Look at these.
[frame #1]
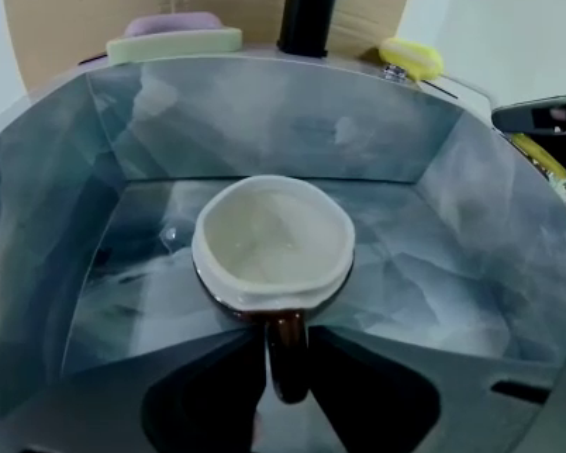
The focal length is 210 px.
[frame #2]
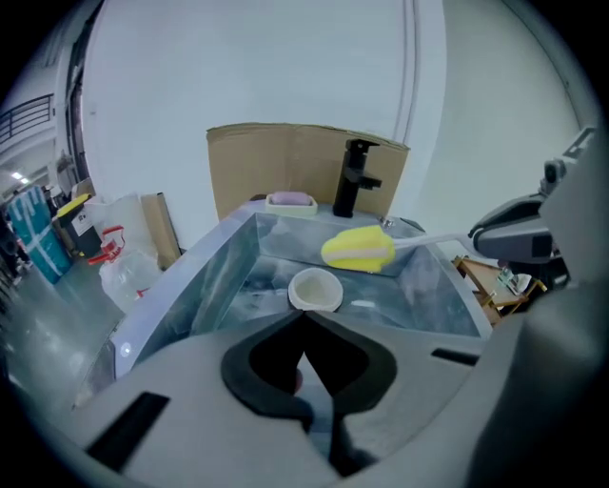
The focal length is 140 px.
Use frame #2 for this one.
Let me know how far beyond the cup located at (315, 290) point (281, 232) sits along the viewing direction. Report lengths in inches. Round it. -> 2
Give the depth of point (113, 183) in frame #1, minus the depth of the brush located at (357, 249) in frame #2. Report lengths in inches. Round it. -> 1
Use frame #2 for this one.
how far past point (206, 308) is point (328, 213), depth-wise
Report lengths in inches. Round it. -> 7
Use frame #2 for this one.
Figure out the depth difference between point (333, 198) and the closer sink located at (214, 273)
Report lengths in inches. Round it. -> 9
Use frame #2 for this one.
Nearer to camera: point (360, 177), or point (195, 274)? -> point (195, 274)
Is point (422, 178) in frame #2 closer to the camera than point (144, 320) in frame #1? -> No
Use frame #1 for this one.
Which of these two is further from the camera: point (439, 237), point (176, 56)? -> point (439, 237)
